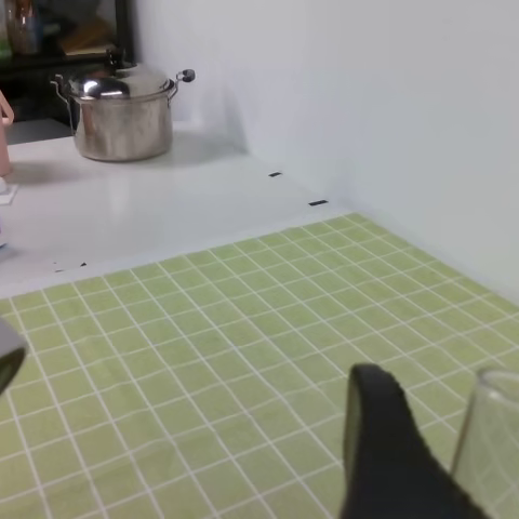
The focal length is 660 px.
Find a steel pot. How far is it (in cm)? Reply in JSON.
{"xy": [119, 108], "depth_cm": 123.2}
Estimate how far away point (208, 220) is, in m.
1.034
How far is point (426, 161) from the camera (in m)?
0.874
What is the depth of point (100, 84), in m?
1.234
